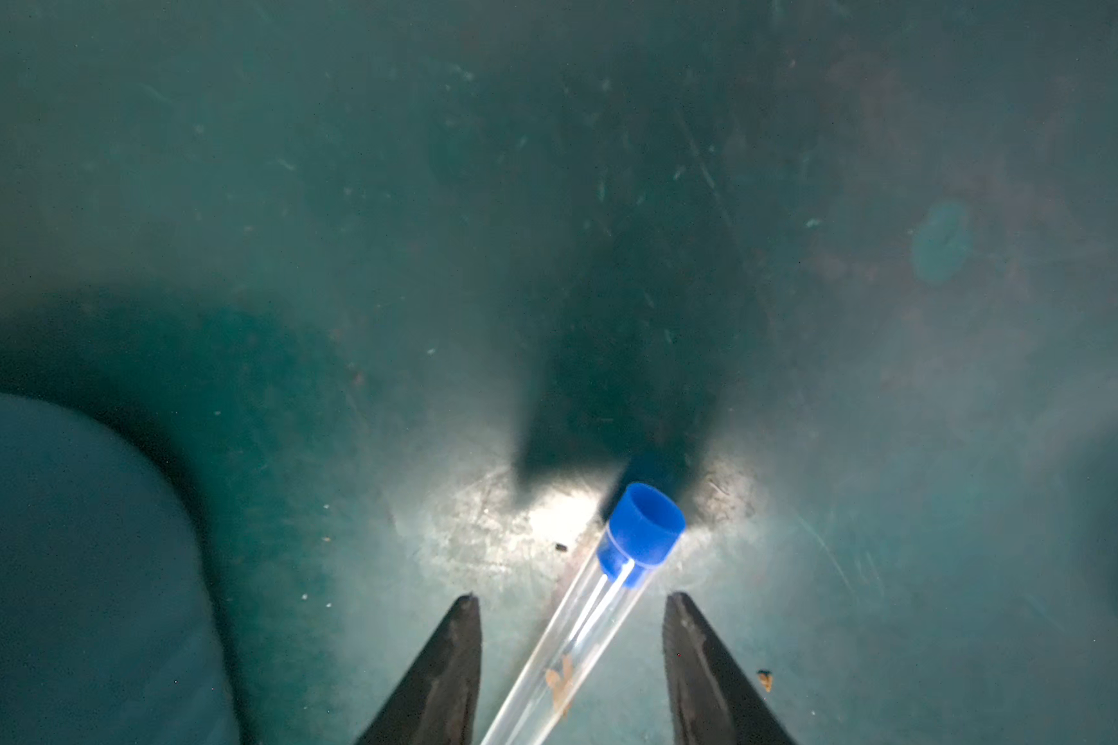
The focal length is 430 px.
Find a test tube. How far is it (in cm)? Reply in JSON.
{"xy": [643, 531], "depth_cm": 9.8}
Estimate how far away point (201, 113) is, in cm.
9.7
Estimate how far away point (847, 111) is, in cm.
8.4
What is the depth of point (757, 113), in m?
0.086
